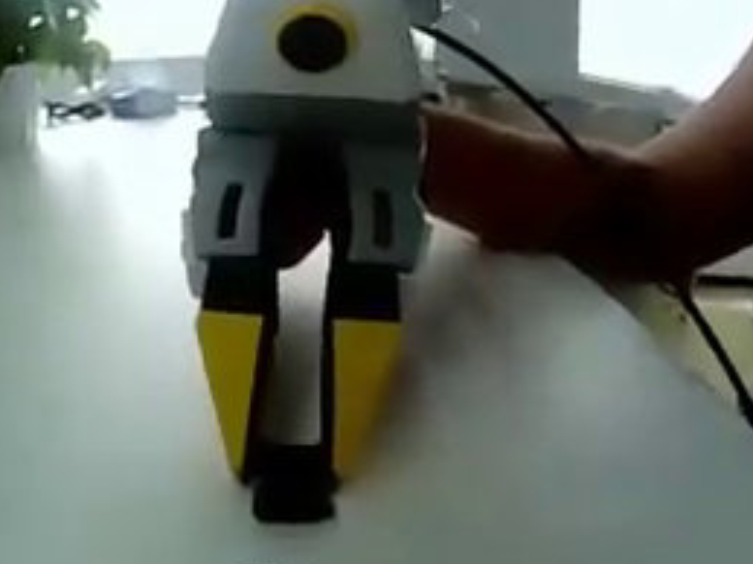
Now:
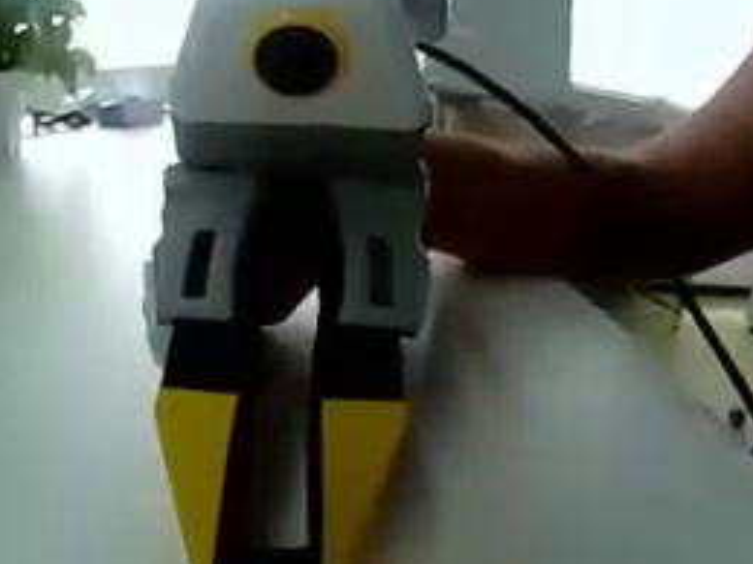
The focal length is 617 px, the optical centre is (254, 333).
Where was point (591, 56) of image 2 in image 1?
[597, 46]
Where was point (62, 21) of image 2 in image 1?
[77, 14]
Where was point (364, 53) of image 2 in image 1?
[370, 36]
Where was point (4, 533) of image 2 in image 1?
[36, 484]
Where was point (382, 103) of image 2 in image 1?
[384, 78]
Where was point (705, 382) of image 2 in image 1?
[706, 365]
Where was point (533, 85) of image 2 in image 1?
[542, 74]
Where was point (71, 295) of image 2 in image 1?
[92, 274]
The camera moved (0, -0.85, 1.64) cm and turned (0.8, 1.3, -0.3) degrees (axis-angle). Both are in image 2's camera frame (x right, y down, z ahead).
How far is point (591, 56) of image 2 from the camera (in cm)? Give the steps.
Match in image 1: (597, 46)
Lens distortion: too large to triangulate
Depth ≈ 193.4 cm
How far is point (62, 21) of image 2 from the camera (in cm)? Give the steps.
Match in image 1: (77, 14)
Lens distortion: too large to triangulate
Depth ≈ 72.9 cm
